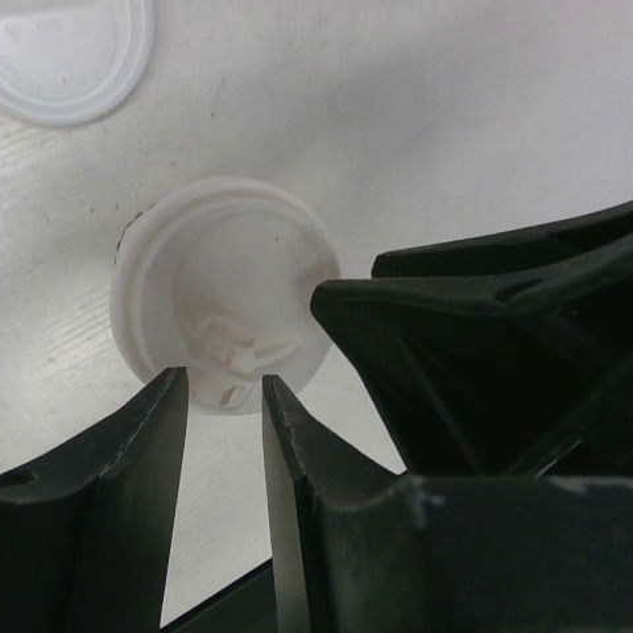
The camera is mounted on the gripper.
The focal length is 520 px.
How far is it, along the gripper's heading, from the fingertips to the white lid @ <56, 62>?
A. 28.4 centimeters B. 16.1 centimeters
B
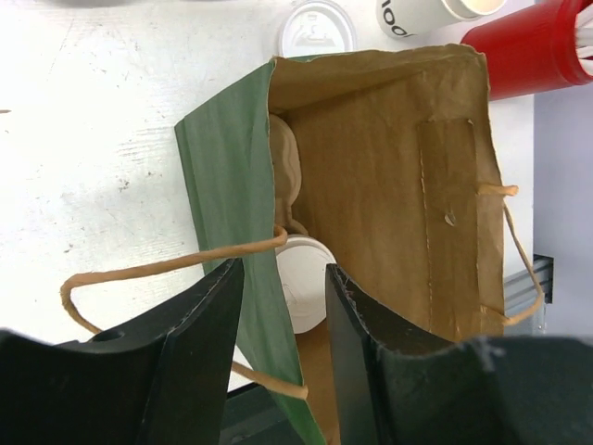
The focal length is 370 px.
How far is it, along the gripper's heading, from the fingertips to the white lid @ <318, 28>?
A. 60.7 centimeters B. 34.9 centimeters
B
